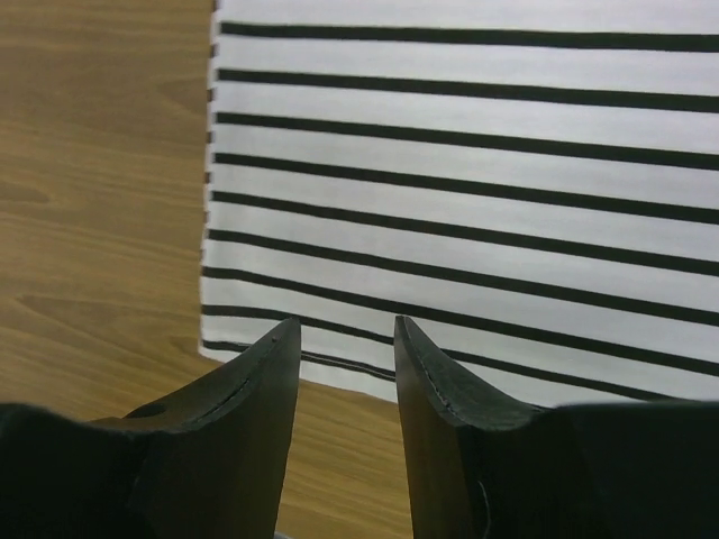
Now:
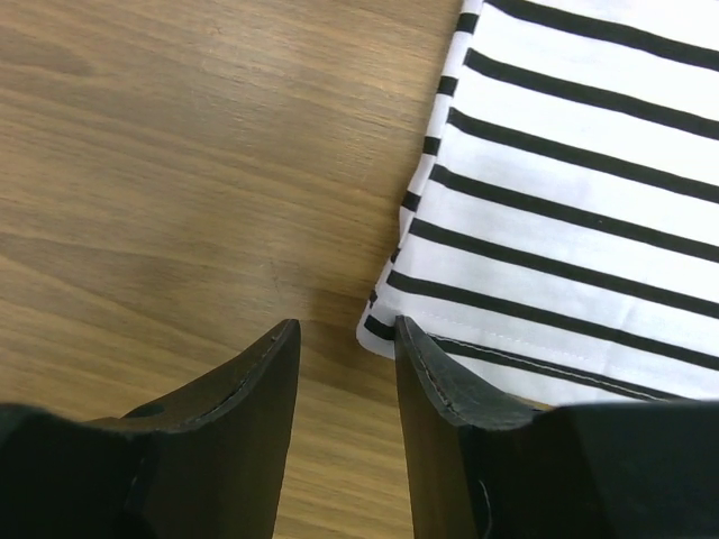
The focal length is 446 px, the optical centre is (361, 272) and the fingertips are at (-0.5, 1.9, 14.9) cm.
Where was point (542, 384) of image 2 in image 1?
[337, 374]
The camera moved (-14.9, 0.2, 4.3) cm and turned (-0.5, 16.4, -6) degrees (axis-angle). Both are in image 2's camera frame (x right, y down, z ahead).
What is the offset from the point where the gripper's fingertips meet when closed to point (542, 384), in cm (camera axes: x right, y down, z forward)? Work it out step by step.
In image 1: (337, 374)
Lens distortion: small
With the camera's turn undone = (337, 374) rotated by (0.5, -16.4, 6) degrees = (192, 366)
Disparity in x = 192 - 542 = -350 px
Pixels from centre = 192 - 361 = -169 px
Depth = (focal length · move right - pixels from centre · move ahead) / disparity = (446 · (-14.9) - (-169) · 4.3) / (-350) = (-6645.4 - (-726.7)) / (-350) = -5918.7 / (-350) = 16.9 cm
Right of the camera = (x - centre x) · depth / focal length = (542 - 361) · 16.9 / 446 = 6.9 cm
Down from the camera = (y - centre y) · depth / focal length = (384 - 272) · 16.9 / 446 = 4.2 cm
Offset = (right, down, depth) - fingertips = (6.9, 4.2, 16.9) - (-0.5, 1.9, 14.9) = (7.4, 2.3, 2.0) cm
Between the fingers? no
